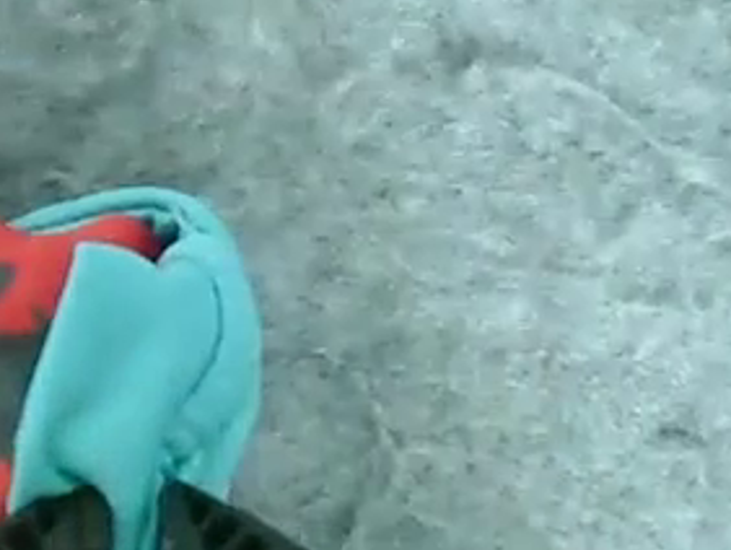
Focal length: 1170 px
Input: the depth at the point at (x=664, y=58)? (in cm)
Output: 20.4 centimeters.
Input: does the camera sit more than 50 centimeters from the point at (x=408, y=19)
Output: No.
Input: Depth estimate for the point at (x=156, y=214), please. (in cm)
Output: 19.1 centimeters.
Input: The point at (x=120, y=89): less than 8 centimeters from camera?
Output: No.
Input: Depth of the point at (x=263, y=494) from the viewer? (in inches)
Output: 8.5 inches.
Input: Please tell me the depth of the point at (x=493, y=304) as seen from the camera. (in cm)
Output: 21.1 centimeters.
